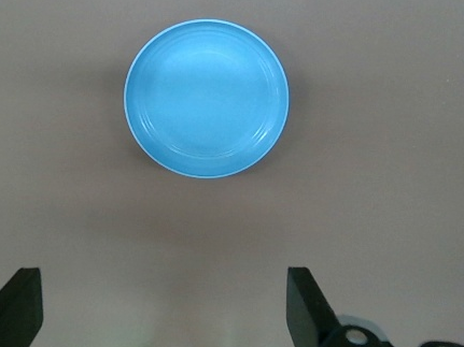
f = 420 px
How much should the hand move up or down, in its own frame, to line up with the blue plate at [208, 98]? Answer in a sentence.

The up/down move of the end effector in its own frame that lines it up with the blue plate at [208, 98] is 56 mm up.

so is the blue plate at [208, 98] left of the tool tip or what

No

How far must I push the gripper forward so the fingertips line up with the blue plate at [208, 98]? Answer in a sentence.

The gripper's remaining advance to be level with the blue plate at [208, 98] is 361 mm.

